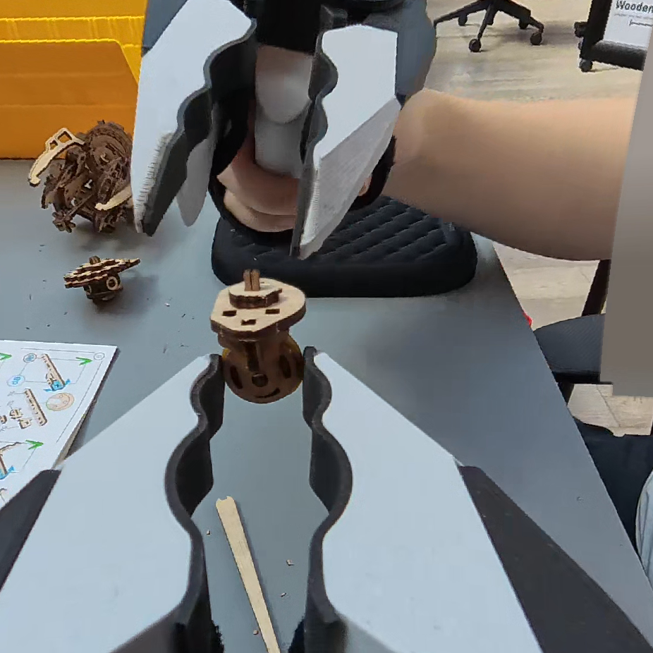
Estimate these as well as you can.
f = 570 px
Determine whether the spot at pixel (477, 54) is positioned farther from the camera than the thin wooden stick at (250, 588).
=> Yep
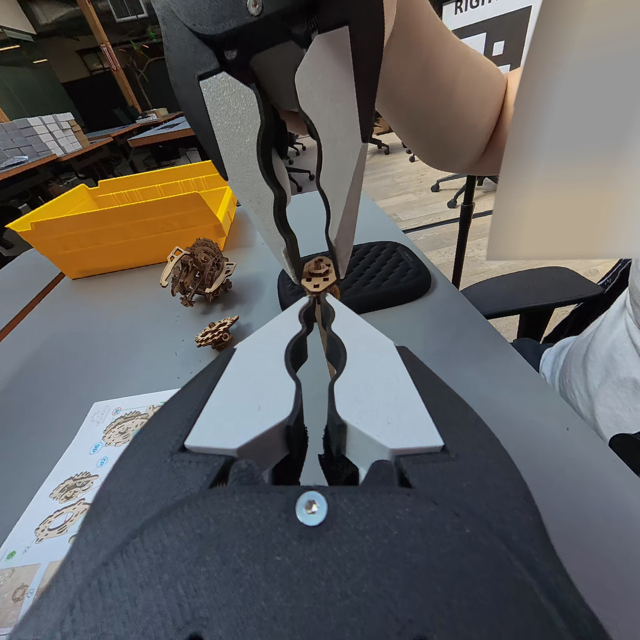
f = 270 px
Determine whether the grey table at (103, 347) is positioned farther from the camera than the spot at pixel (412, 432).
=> Yep
